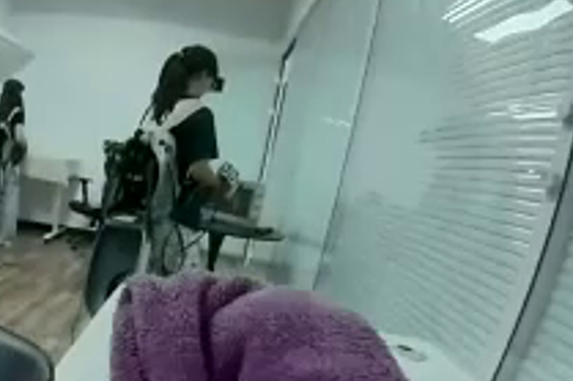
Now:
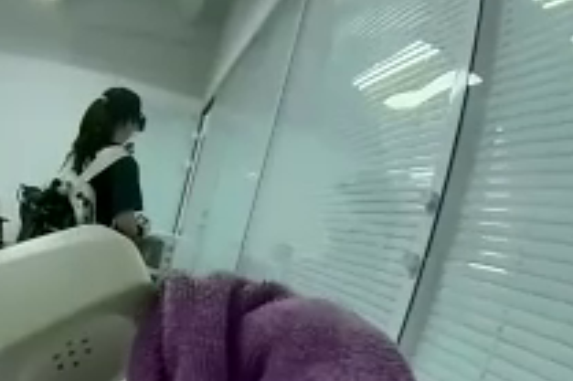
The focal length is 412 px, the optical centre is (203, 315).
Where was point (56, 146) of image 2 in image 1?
[136, 99]
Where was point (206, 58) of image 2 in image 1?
[285, 0]
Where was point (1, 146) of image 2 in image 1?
[81, 106]
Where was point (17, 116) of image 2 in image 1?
[93, 77]
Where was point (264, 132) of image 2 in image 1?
[356, 66]
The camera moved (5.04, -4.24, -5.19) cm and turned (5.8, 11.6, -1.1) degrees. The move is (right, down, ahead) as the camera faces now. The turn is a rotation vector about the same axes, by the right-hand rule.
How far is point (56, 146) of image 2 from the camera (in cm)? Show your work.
Same point in image 1: (136, 99)
Lens distortion: too large to triangulate
Depth ≈ 385.1 cm
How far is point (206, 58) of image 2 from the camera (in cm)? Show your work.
Same point in image 1: (285, 0)
Lens distortion: too large to triangulate
Depth ≈ 389.6 cm
